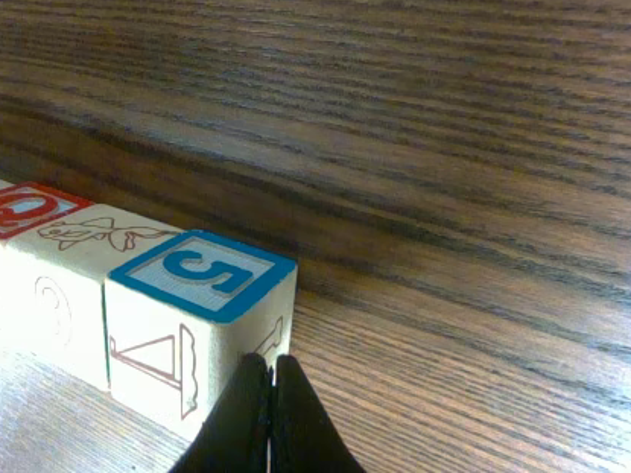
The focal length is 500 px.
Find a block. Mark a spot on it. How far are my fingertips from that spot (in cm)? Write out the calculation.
Where the fingertips would meet: pixel (265, 378), depth ≈ 9.5 cm
Block: pixel (201, 292), depth ≈ 9.5 cm
Ahead = object depth - fingertip depth = 9.5 - 9.5 = 0.0 cm
Right of the fingertips ≈ -1.2 cm
Down from the fingertips ≈ -1.7 cm
Total distance = √(ahead² + right² + down²) = √(0.0² + (-1.2)² + (-1.7)²) = 2.1 cm
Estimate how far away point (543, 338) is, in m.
0.088
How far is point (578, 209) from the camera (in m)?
0.079
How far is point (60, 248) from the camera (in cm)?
10.7
